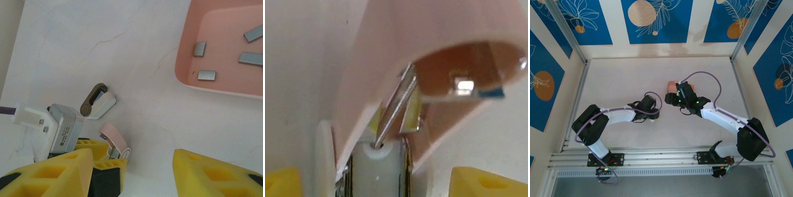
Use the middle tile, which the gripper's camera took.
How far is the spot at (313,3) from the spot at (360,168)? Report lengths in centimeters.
Best guess: 5.0 centimeters.
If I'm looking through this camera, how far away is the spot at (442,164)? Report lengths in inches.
I'd say 4.7 inches.
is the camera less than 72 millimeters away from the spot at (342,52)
no
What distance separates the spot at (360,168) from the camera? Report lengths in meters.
Roughly 0.086 meters.
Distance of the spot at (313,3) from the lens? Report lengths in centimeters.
About 10.0 centimeters.
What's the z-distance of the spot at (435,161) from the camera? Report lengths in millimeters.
Its depth is about 118 millimeters.
